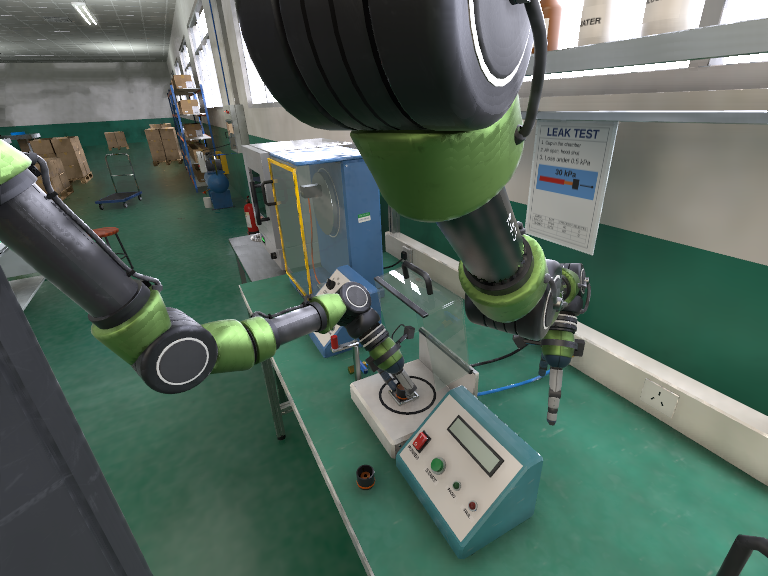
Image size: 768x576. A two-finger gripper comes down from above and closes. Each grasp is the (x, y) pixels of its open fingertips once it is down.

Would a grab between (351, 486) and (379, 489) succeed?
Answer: Yes

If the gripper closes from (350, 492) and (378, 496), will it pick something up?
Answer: No

